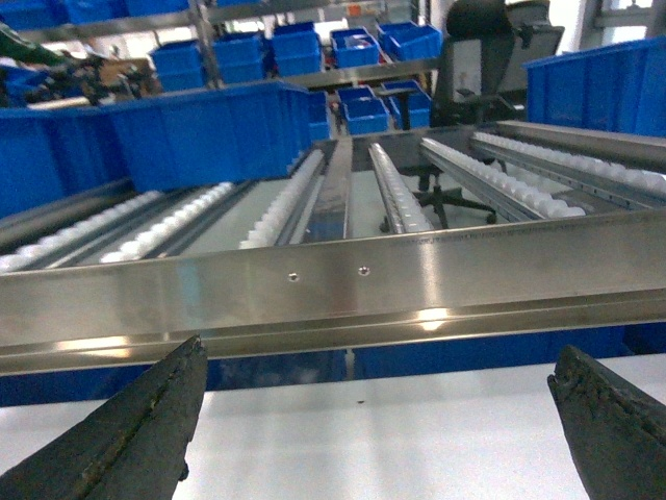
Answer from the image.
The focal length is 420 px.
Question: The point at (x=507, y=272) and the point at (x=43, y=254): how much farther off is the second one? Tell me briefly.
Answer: Around 0.149 m, I think.

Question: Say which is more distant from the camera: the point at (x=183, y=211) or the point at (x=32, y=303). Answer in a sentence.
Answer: The point at (x=183, y=211) is further away.

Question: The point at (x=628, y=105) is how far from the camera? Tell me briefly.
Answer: Roughly 0.779 m.

